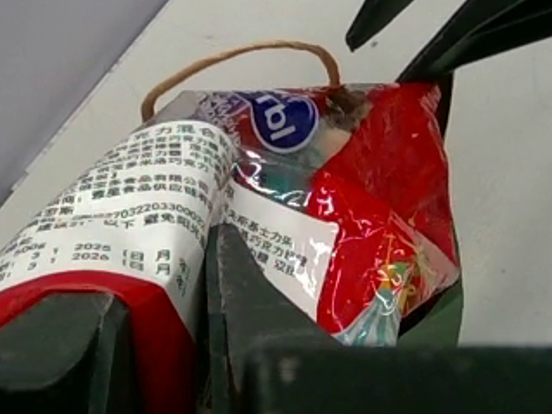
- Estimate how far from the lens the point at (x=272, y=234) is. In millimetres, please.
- 173 millimetres.
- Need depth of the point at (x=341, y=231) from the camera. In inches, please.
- 7.0 inches.
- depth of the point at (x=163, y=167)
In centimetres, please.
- 14.1 centimetres.
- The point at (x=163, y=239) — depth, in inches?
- 4.7 inches.
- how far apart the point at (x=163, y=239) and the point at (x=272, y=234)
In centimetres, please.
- 5.5 centimetres.
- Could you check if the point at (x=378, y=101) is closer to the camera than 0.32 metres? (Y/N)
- Y.
